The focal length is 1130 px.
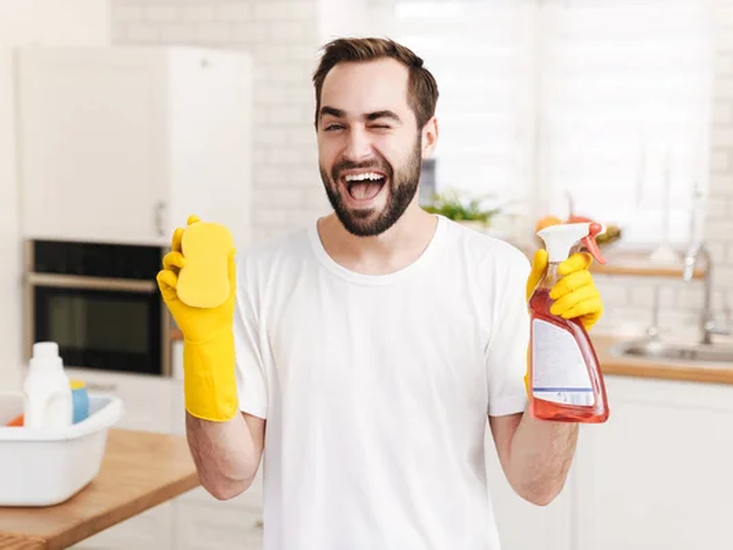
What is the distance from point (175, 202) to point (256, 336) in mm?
2292

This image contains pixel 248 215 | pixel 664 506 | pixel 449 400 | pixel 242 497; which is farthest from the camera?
pixel 248 215

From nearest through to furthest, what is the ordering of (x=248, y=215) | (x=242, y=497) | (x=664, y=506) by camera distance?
(x=664, y=506) < (x=242, y=497) < (x=248, y=215)

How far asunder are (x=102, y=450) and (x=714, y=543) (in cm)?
172

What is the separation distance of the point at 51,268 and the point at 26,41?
0.86 m

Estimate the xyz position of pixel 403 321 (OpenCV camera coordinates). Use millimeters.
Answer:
(58, 72, 1771)

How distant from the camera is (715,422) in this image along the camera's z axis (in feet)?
9.95

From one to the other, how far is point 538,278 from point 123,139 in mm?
2714

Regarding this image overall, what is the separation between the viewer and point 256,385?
1804mm

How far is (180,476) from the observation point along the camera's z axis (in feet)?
7.64

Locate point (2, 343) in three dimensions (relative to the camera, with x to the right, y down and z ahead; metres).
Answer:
(-1.36, 0.25, 4.19)

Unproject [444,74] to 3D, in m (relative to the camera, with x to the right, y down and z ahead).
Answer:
(0.32, -0.83, 4.66)

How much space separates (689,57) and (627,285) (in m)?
0.92

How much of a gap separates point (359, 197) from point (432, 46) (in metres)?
3.07

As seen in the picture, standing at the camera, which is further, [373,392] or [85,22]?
[85,22]

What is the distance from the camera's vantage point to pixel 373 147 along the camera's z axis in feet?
5.66

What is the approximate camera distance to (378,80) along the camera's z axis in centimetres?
175

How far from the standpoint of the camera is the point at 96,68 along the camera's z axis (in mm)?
4039

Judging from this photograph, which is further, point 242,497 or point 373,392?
point 242,497

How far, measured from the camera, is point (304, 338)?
1.78m

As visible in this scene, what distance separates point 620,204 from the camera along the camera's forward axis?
451 centimetres

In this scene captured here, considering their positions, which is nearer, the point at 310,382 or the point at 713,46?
the point at 310,382

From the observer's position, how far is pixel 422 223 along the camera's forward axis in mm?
1834
